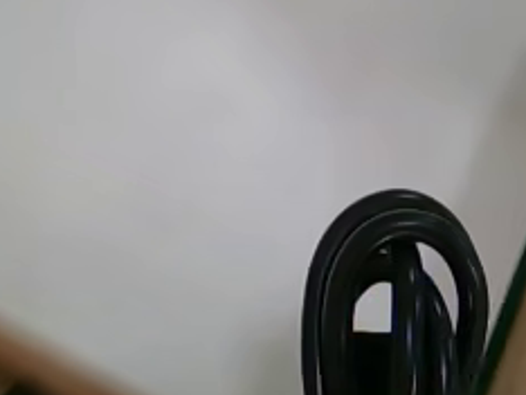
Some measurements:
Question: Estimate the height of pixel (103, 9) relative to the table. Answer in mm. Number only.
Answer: 0

